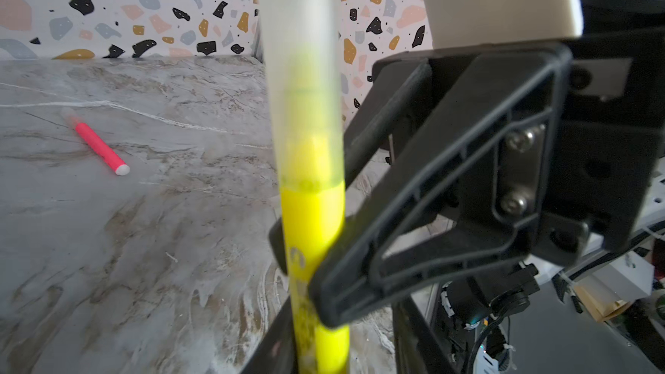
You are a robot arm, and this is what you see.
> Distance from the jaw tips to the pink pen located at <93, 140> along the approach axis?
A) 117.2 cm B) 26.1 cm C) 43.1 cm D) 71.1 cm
B
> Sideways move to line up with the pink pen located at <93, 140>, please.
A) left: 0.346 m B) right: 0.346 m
A
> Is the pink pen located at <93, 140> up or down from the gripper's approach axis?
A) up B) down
B
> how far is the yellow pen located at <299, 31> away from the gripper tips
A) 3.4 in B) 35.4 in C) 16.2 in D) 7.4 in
A
